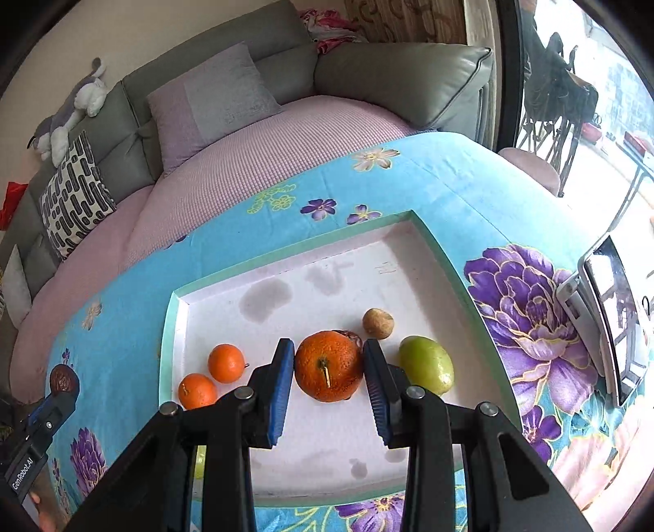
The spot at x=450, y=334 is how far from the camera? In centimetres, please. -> 19.1
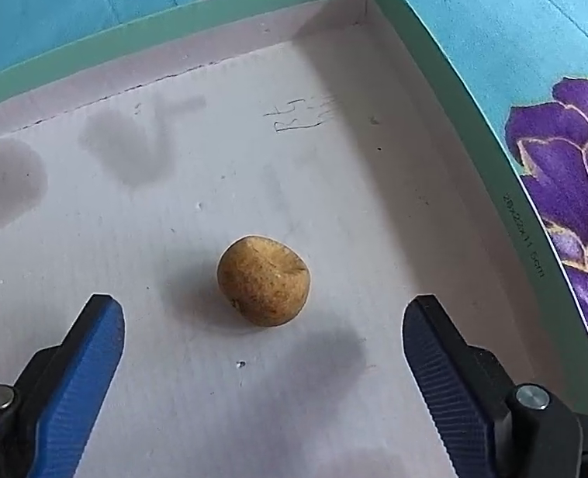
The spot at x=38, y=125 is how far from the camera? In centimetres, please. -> 17.3
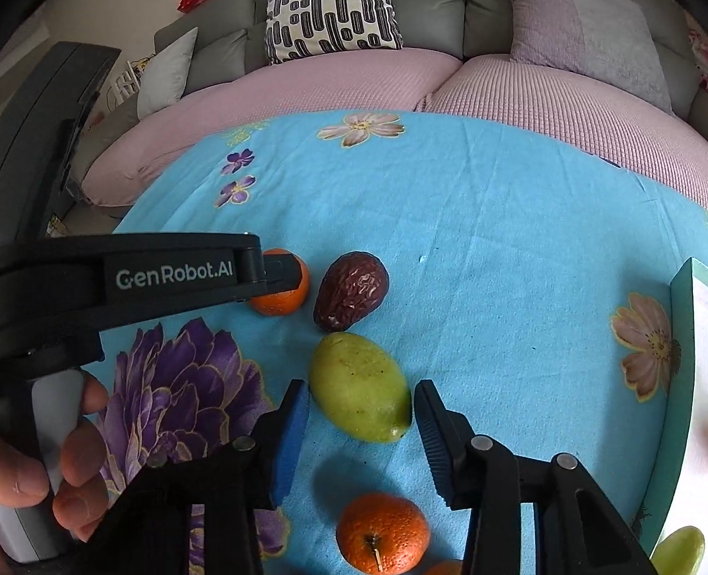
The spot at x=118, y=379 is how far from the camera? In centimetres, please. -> 16.0
